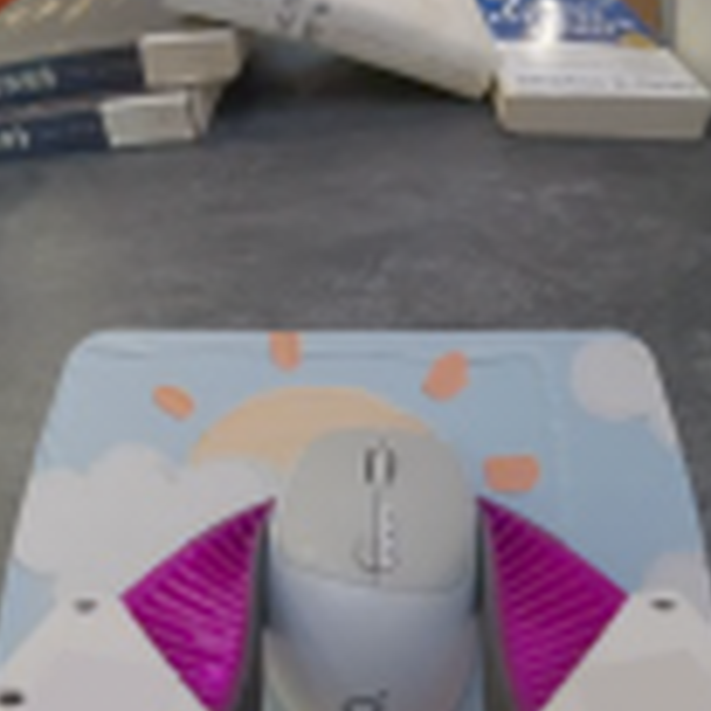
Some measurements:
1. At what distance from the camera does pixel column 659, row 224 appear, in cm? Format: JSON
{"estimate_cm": 28.7}
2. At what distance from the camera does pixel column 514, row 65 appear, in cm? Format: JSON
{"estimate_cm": 33.6}
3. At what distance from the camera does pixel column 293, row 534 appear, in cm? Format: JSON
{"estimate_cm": 13.0}
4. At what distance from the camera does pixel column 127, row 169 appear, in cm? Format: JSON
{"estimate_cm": 33.5}
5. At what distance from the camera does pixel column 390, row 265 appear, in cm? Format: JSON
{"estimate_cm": 27.7}
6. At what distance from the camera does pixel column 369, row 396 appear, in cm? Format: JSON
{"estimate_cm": 23.4}
